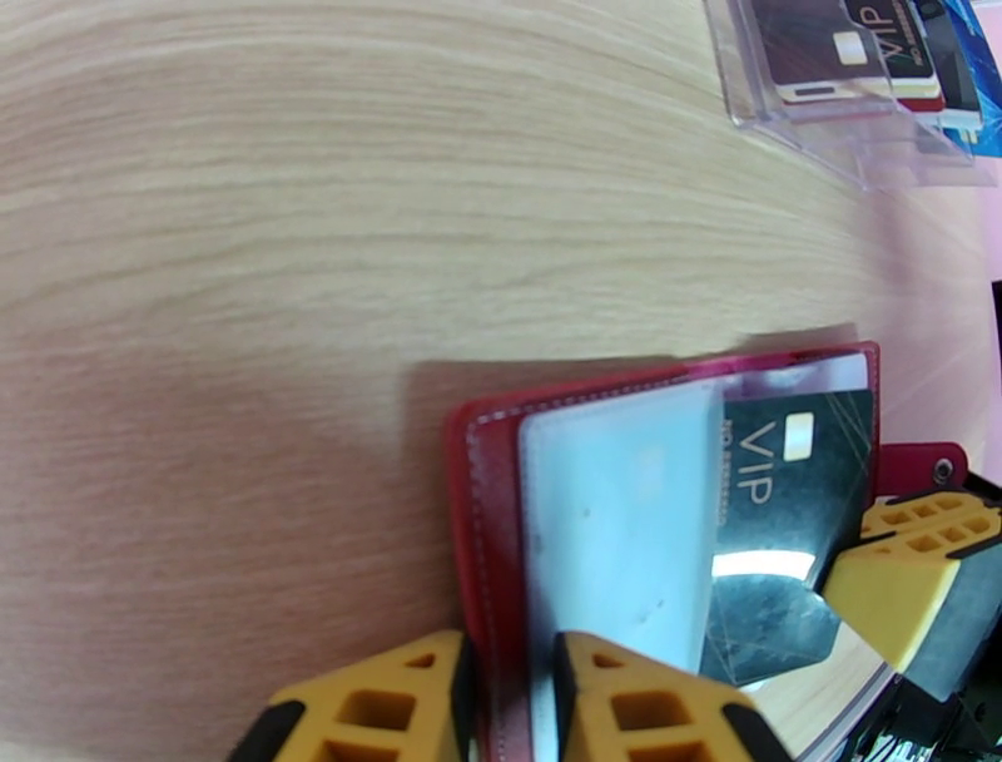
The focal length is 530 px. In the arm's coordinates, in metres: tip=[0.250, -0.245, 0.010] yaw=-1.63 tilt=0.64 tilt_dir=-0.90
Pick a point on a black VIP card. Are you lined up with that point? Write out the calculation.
Black VIP card: pixel (794, 480)
Where the gripper would land if lowered straight down: (516, 649)
Error right in the picture ~ 0.072 m
Error up in the picture ~ 0.025 m
Picture right, in the arm's axes = (cos(yaw), sin(yaw)) = (cos(-1.63), sin(-1.63)) = (-0.059, -0.998)
Picture up, in the arm's axes = (-sin(yaw), cos(yaw)) = (0.998, -0.059)
Move = error right * picture right + error up * picture up = 0.072 * (-0.059, -0.998) + 0.025 * (0.998, -0.059) = (0.021, -0.073) m
Goal = tip + move = (0.250, -0.245) + (0.021, -0.073) = (0.271, -0.318) m
Length of the move = sqrt(0.021**2 + (-0.073)**2) = 0.076 m
Lined up (within 0.02 m)? 0.076 >= 0.02, so no
